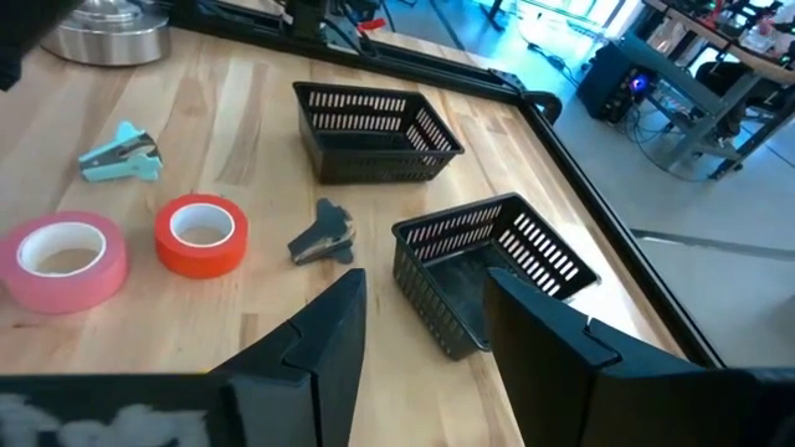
1. from the fingertips, is the pink tape roll at (67,292) under 0.5 m away
yes
2. Is the teal staple remover at (128,157) beyond where the jaws end up after a 0.16 m advance along their pointing direction?
yes
3. what's the side-to-side gap from the fingers to the teal staple remover at (128,157)
0.219 m to the left
4. How far am I from the red tape roll at (200,261), measured at the fingertips?
approx. 0.214 m
5. From fingertips to the dark staple remover at (324,241), what's the distance?
approx. 0.210 m
